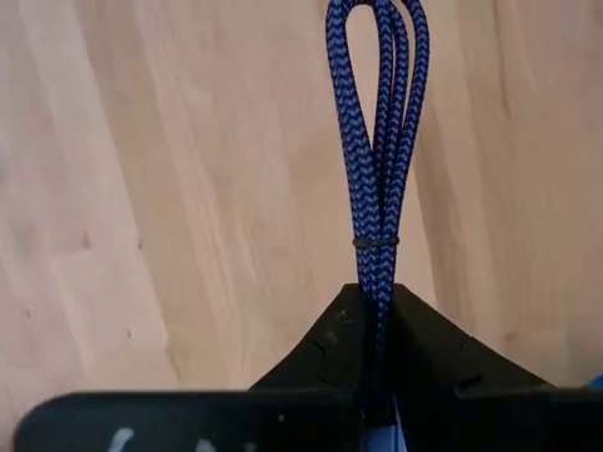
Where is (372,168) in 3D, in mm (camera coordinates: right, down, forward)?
(16, -13, 91)

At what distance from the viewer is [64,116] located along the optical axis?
35.6 centimetres

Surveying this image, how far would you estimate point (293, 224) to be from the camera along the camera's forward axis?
0.327 meters

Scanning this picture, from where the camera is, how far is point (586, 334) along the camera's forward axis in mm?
289

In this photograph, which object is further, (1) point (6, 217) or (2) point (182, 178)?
(1) point (6, 217)

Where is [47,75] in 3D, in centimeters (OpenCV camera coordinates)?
(-20.7, -12.3, 35.4)

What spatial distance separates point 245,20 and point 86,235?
0.740ft

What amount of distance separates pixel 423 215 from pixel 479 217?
0.134 ft

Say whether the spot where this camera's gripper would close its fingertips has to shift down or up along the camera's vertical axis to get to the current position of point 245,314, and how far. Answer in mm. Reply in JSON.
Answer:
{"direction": "down", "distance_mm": 55}

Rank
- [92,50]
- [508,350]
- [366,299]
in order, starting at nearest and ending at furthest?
[366,299] → [508,350] → [92,50]

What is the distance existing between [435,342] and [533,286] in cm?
27.3

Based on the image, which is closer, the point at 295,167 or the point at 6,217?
the point at 295,167

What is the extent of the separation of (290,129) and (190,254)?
13.4cm

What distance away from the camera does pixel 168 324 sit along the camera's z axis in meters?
0.367

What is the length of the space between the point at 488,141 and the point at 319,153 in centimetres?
12.5

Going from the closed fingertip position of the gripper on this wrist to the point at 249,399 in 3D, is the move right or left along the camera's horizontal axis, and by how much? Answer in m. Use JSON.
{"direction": "left", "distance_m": 0.025}

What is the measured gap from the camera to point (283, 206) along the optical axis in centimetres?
32.7

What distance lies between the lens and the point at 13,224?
1.264ft

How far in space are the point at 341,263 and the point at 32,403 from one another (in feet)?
1.105

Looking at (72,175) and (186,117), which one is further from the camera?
(72,175)

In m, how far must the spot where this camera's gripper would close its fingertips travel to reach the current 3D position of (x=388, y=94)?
0.053

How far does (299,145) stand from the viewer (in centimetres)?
31.6

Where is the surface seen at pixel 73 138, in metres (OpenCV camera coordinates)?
(-0.189, -0.073, 0.358)

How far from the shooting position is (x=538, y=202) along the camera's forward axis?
283 mm

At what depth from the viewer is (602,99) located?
0.262m

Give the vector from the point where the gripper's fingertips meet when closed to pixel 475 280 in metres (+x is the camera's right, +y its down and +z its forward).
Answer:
(0.113, 0.022, 0.194)

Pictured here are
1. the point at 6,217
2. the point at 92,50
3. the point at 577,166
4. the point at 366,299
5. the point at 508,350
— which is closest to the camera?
the point at 366,299
